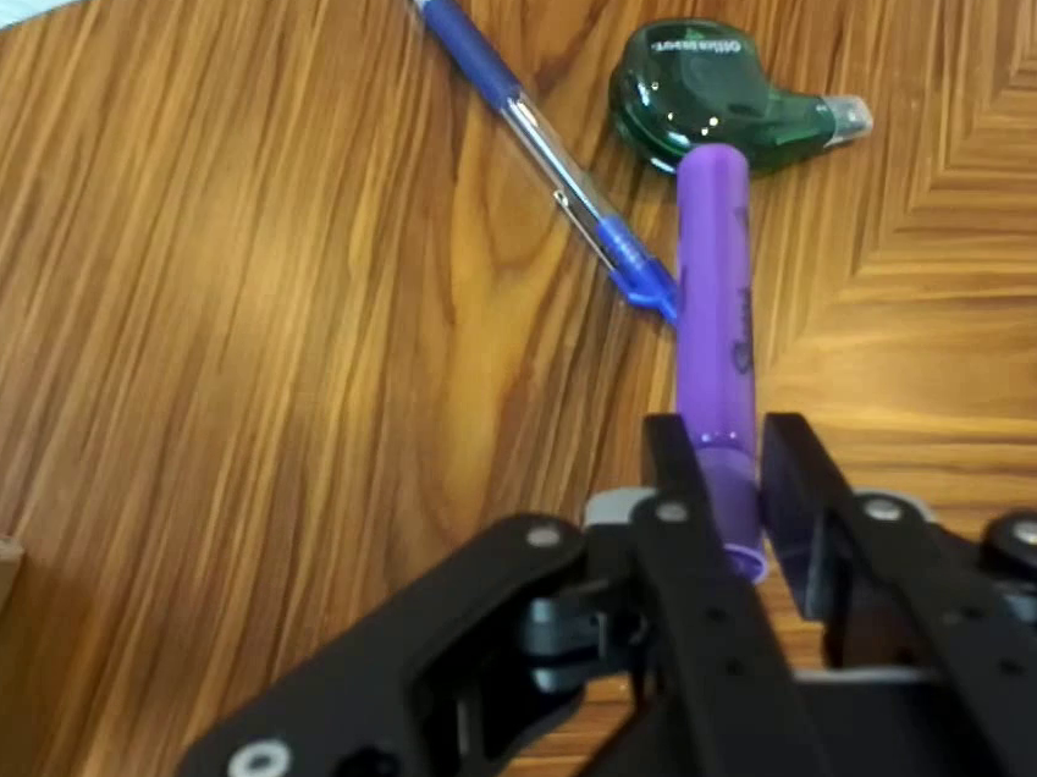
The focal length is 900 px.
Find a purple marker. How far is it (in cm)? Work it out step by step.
Location: (713, 169)
Edges: (677, 365), (752, 362)
Apparent size = sqrt((752 - 677)**2 + (365 - 362)**2) = 75 px
Actual size ~ 1.5 cm
Distance from the camera = focal length * actual size / apparent size = 900 * 1.5 / 75 = 18.0 cm
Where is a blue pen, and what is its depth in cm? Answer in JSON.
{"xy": [638, 273], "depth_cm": 24.9}
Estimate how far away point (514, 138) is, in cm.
26.7
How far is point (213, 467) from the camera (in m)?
0.221
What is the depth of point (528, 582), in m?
0.110
